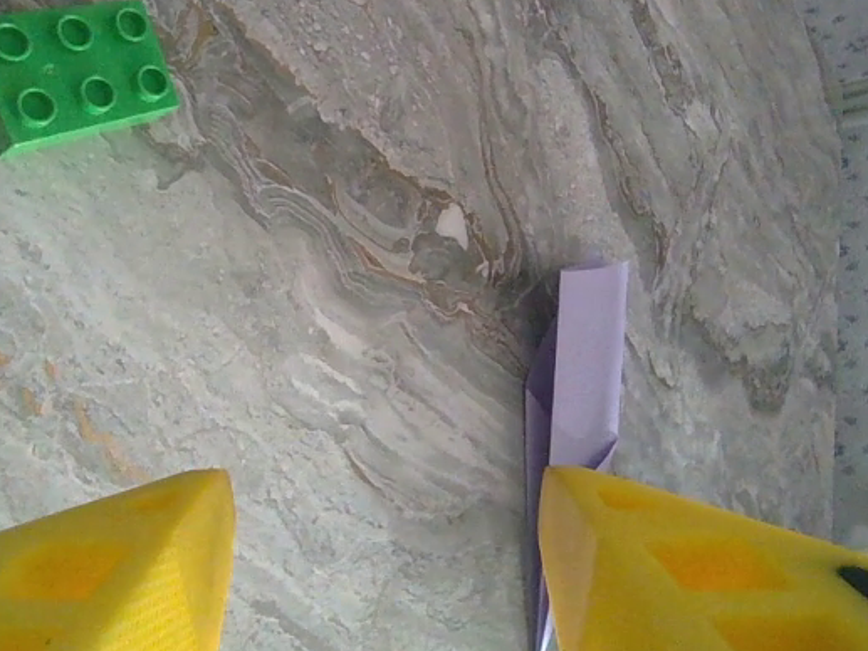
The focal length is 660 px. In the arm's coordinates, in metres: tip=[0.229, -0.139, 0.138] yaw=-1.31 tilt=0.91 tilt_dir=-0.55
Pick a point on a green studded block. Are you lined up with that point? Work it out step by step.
Green studded block: pixel (67, 78)
Going straight down, the gripper lands at: (79, 425)
Offset right in the image ≈ -0.015 m
Offset up in the image ≈ 0.090 m
Image right, in the arm's axes = (cos(yaw), sin(yaw)) = (cos(-1.31), sin(-1.31)) = (0.258, -0.966)
Image up, in the arm's axes = (-sin(yaw), cos(yaw)) = (0.966, 0.258)
Move = offset right × image right + offset up × image up = -0.015 × (0.258, -0.966) + 0.090 × (0.966, 0.258) = (0.083, 0.038) m
Target = tip + move = (0.229, -0.139) + (0.083, 0.038) = (0.312, -0.101) m
Length of the move = √(0.083² + 0.038²) = 0.091 m
Lined up (within 0.02 m)? 0.091 ≥ 0.02, so no
